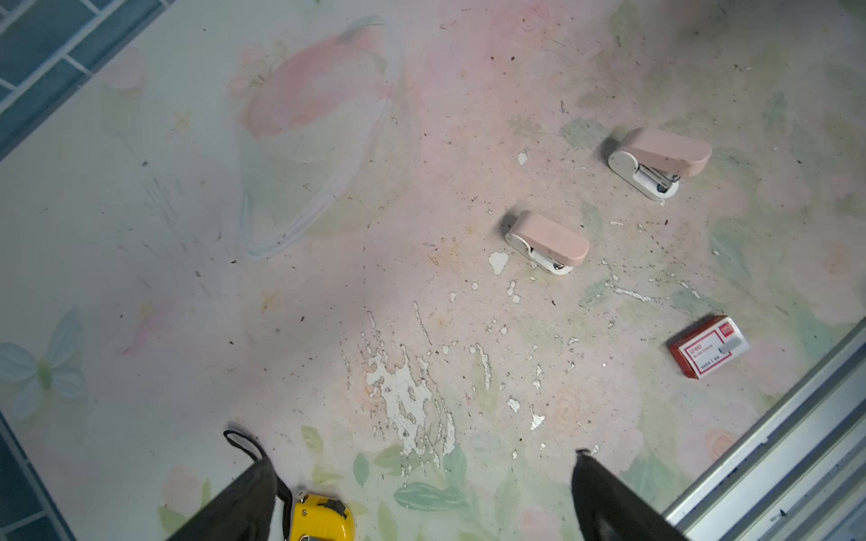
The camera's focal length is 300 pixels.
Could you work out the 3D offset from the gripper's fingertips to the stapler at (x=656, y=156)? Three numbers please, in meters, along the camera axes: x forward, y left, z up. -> (0.161, -0.199, 0.160)
